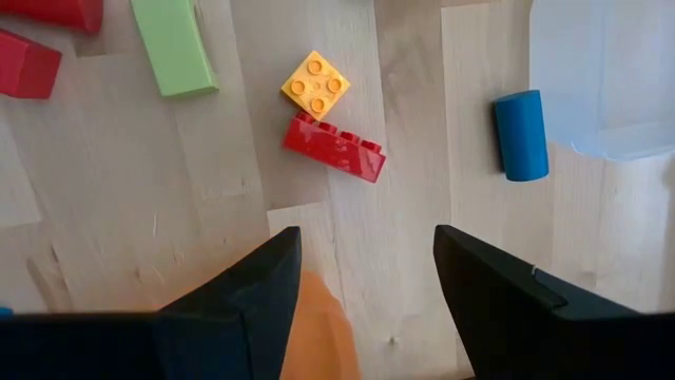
Left or right: which way does the yellow square brick near (317, 82) travel to reach the blue cylinder in this shot? Answer: Right.
To get the yellow square brick near (317, 82) onto the red brick near (335, 149), is the required image direction down or up? Answer: Down.
Which side of the image would the red brick near (335, 149) move toward on its way to the blue cylinder, the left or the right? Answer: Right.
